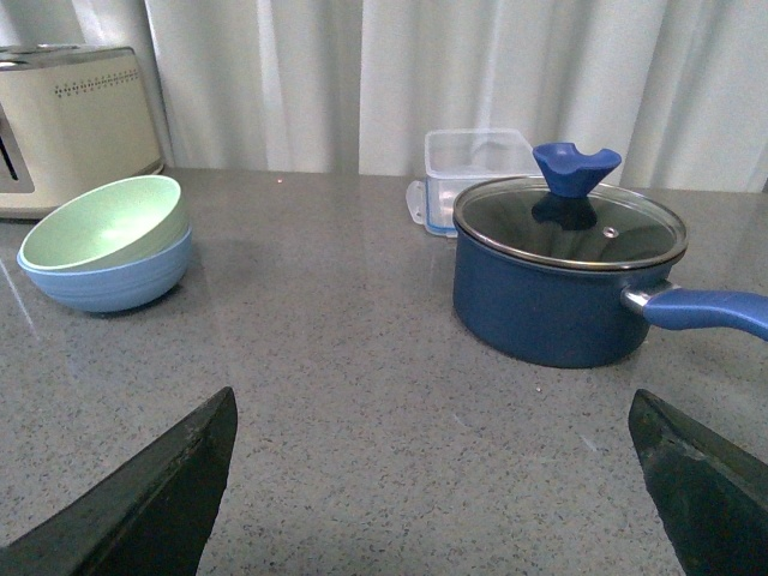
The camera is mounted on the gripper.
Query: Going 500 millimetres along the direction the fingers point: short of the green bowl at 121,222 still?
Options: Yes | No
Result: No
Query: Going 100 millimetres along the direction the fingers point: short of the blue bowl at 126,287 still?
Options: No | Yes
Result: Yes
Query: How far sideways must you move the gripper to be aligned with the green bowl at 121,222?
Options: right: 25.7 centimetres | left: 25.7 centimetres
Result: left: 25.7 centimetres
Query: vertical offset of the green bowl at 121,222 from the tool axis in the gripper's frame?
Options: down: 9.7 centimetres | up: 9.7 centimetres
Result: down: 9.7 centimetres
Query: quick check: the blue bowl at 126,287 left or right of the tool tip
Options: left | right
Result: left
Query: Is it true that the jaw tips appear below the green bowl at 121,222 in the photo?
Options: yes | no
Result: yes
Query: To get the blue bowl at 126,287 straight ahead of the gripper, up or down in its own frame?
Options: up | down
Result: down
